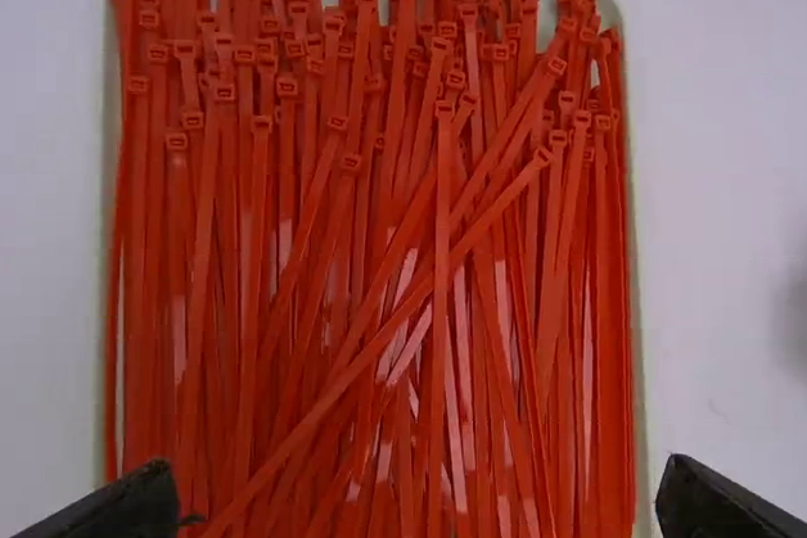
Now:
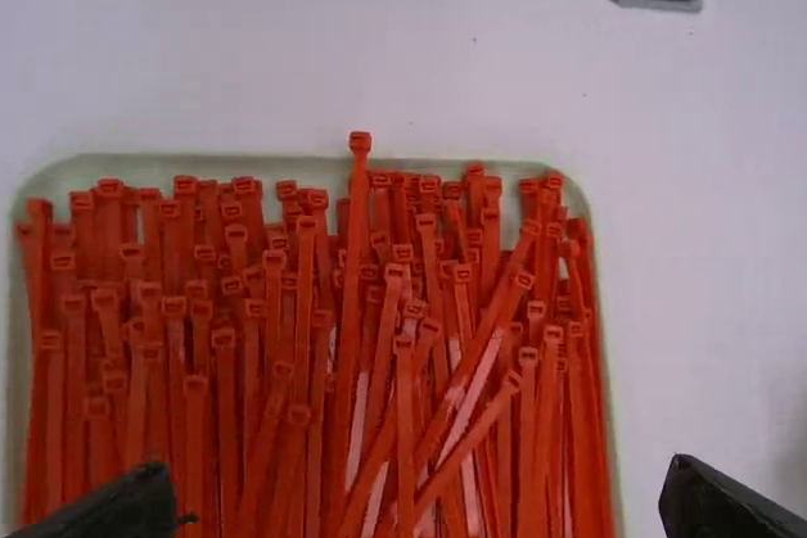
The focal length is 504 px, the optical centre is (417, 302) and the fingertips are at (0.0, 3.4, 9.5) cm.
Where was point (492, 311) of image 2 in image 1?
[527, 92]
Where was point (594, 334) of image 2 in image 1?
[621, 140]
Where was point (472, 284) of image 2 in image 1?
[509, 68]
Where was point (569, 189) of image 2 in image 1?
[604, 1]
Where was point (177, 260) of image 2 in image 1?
[246, 30]
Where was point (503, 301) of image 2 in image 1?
[537, 83]
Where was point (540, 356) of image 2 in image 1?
[569, 139]
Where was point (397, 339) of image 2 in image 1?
[439, 104]
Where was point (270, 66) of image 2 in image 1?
out of view
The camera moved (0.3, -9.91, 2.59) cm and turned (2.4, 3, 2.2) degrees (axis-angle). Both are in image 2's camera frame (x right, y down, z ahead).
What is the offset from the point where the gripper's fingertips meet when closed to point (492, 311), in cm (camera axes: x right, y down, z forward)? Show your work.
Same point in image 1: (527, 92)
Lens distortion: small
Corrected for the turn = (527, 92) rotated by (-2.4, -3, -2.2) degrees = (491, 115)
Parallax in y = 115 − 311 = -196 px
Pixels from centre = 115 − 302 = -187 px
Depth = (focal length × move down − pixels from centre × move ahead) ÷ parallax = (504 × (-9.91) − (-187) × 2.59) ÷ (-196) = (-4994.64 − (-484.33)) ÷ (-196) = -4510.31 ÷ (-196) = 23.0 cm
Right of the camera = (x − centre x) × depth ÷ focal length = (492 − 417) × 23.0 ÷ 504 = 3.4 cm
Down from the camera = (y − centre y) × depth ÷ focal length = (311 − 302) × 23.0 ÷ 504 = 0.4 cm
Offset = (right, down, depth) − fingertips = (3.4, 0.4, 23.0) − (0.0, 3.4, 9.5) = (3.4, -3.0, 13.5) cm
Between the fingers? no
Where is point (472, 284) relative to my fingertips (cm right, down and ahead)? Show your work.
Same point in image 1: (509, 68)
Lens distortion: small
Corrected for the turn = (509, 68) rotated by (-2.4, -3, -2.2) degrees = (472, 92)
Parallax in y = 92 − 284 = -192 px
Pixels from centre = 92 − 302 = -210 px
Depth = (focal length × move down − pixels from centre × move ahead) ÷ parallax = (504 × (-9.91) − (-210) × 2.59) ÷ (-192) = (-4994.64 − (-543.9)) ÷ (-192) = -4450.74 ÷ (-192) = 23.2 cm
Right of the camera = (x − centre x) × depth ÷ focal length = (472 − 417) × 23.2 ÷ 504 = 2.5 cm
Down from the camera = (y − centre y) × depth ÷ focal length = (284 − 302) × 23.2 ÷ 504 = -0.8 cm
Offset = (right, down, depth) − fingertips = (2.5, -0.8, 23.2) − (0.0, 3.4, 9.5) = (2.5, -4.2, 13.7) cm
Between the fingers? no
